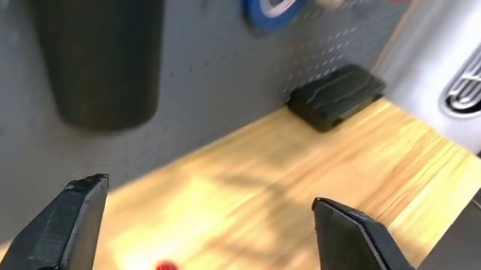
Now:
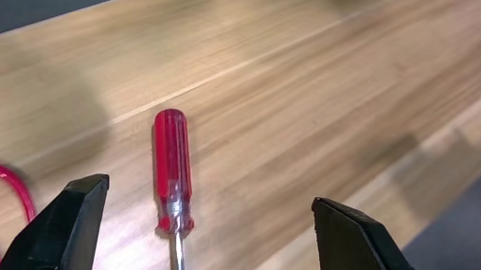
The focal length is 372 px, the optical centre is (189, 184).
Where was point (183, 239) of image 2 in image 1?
out of view
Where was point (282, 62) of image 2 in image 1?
[243, 212]
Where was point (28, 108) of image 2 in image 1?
out of view
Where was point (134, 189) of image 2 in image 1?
out of view
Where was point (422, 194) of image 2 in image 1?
out of view
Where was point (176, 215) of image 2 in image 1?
out of view
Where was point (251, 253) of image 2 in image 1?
out of view
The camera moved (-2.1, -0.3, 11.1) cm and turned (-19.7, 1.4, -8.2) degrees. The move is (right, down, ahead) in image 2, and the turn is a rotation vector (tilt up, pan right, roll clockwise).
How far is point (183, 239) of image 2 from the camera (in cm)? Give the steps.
In image 1: out of view, so can't triangulate
Depth: about 23.9 cm
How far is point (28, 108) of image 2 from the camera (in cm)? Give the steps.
In image 1: out of view, so can't triangulate
Depth: about 25.9 cm
